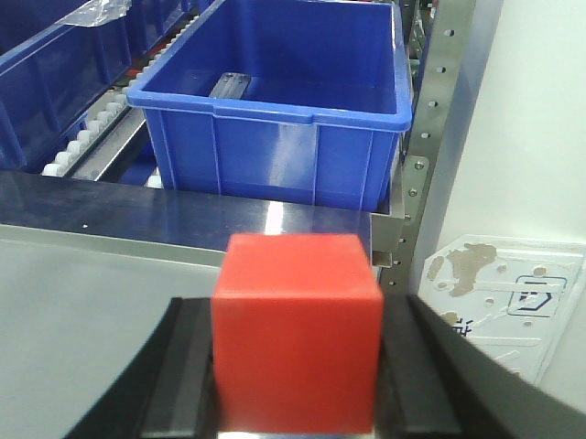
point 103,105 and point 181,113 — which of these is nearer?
point 181,113

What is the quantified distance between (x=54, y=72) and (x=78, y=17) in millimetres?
109

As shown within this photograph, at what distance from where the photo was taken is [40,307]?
0.43m

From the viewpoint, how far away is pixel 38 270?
47.5 centimetres

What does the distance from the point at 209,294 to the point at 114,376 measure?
0.390 ft

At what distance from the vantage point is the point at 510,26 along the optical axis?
0.67 metres

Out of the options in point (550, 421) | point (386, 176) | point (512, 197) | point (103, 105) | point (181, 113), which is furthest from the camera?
point (103, 105)

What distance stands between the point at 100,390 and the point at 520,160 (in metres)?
0.71

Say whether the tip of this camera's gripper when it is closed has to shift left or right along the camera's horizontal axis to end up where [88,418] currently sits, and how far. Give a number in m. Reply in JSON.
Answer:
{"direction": "left", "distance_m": 0.033}

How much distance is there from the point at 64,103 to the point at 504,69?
28.22 inches

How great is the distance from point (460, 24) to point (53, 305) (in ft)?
1.94

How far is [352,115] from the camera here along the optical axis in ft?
1.77

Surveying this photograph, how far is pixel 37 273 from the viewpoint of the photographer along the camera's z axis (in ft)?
1.55

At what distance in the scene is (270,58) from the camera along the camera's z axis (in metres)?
0.96

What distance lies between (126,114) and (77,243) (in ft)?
1.30

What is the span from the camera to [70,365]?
379 millimetres

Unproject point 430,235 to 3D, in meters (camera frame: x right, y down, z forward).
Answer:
(0.267, 0.060, 0.881)

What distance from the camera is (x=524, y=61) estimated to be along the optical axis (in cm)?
69.7

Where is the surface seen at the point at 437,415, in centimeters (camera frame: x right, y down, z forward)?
(2.3, 3.4, 7.3)

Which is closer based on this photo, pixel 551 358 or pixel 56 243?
pixel 56 243

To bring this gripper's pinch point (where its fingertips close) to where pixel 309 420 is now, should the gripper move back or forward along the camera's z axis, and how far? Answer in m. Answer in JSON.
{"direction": "back", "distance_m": 0.027}

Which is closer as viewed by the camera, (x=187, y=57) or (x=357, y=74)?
(x=187, y=57)

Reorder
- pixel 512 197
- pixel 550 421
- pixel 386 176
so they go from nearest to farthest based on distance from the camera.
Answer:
pixel 550 421 → pixel 386 176 → pixel 512 197

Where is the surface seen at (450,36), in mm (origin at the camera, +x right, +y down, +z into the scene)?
(213, -230, 620)

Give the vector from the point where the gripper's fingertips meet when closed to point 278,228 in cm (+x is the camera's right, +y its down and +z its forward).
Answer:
(-1.8, -0.1, 44.7)

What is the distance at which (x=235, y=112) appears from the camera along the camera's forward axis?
551 mm

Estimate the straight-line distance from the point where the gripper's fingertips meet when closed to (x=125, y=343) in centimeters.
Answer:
33.0
